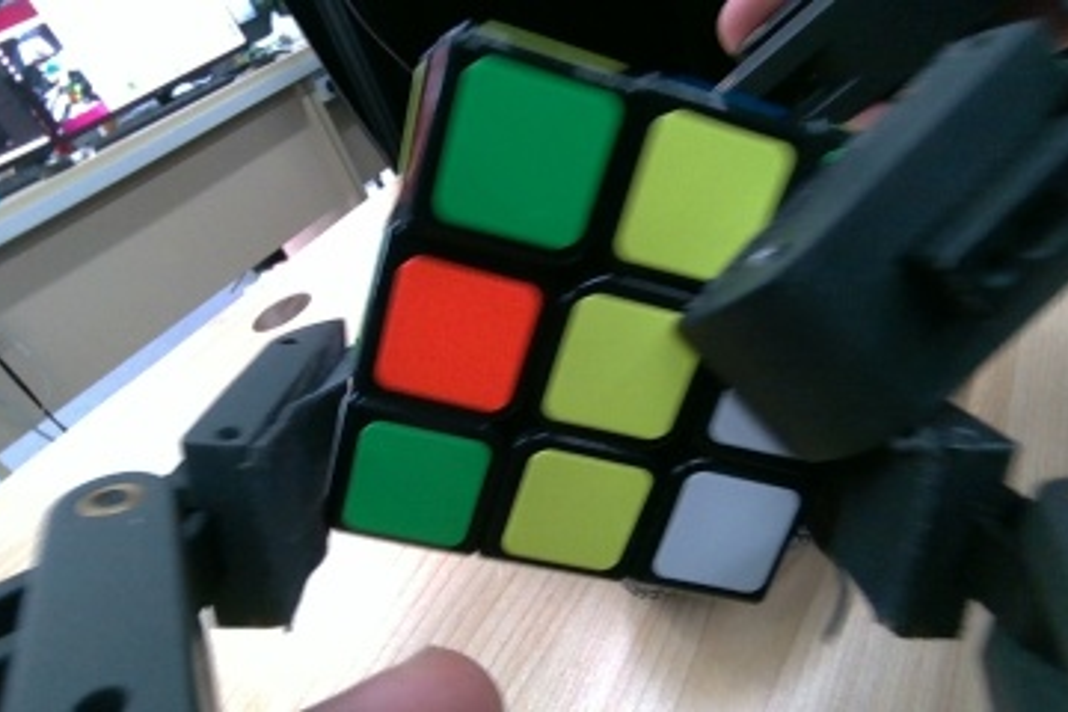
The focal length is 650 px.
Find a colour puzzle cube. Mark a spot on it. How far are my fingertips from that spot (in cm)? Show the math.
Where the fingertips would meet: at (549, 367), depth ≈ 11.2 cm
Colour puzzle cube: at (550, 446), depth ≈ 10.0 cm
Forward = object depth − fingertip depth = 10.0 − 11.2 = -1.2 cm
Right of the fingertips ≈ -0.1 cm
Down from the fingertips ≈ 1.2 cm
Straight-line distance = √(forward² + right² + down²) = √((-1.2)² + (-0.1)² + 1.2²) = 1.7 cm
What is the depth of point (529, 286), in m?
0.09
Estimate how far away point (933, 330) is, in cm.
6.2
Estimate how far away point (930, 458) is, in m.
0.07
